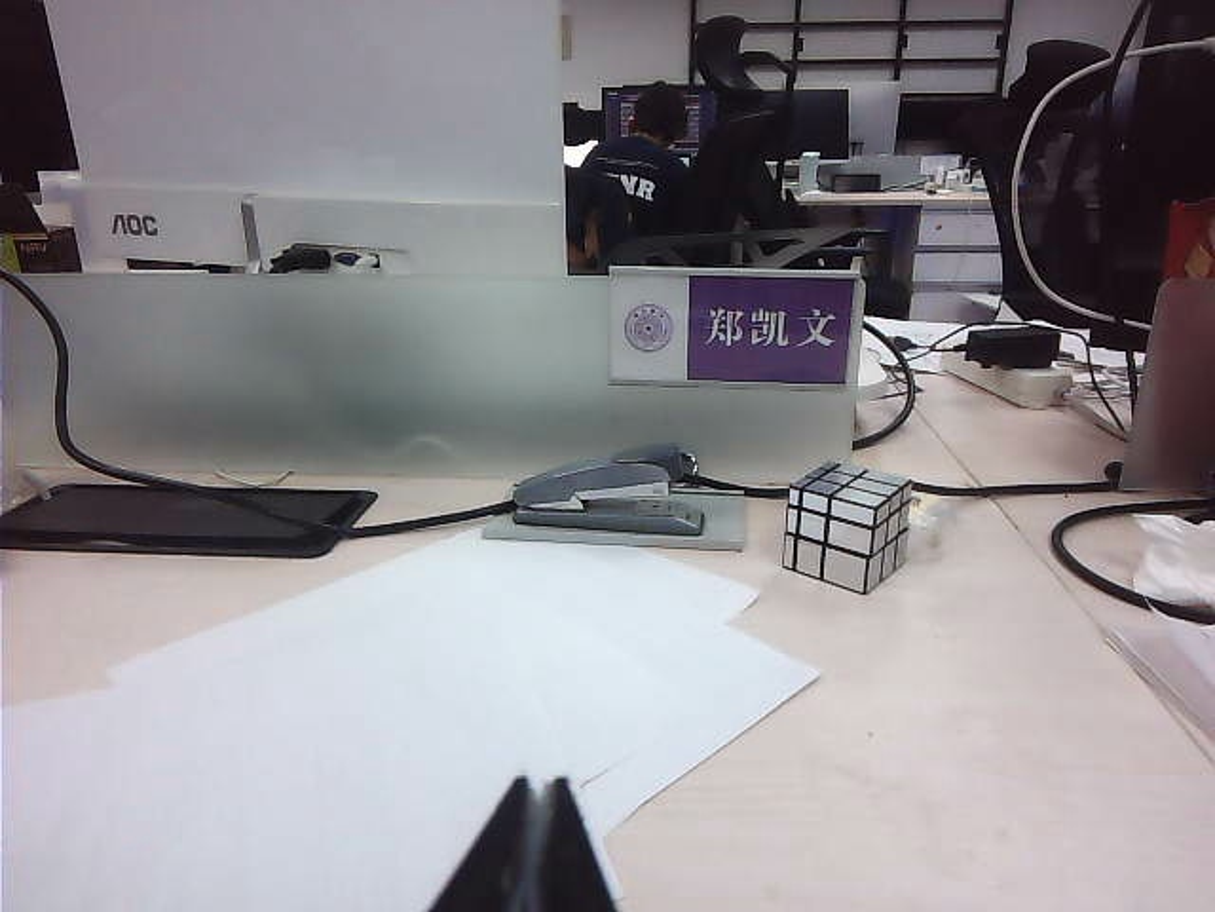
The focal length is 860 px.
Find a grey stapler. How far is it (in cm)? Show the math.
Location: (621, 493)
Edge pixels: (515, 490), (669, 490)
Apparent span = 669 - 515 = 154 px
Actual span ≈ 10.9 cm
Depth = focal length · actual span / apparent span = 860 · 10.9 / 154 = 60.9 cm
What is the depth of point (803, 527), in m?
0.540
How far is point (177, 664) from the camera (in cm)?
46.2
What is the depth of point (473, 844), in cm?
34.0
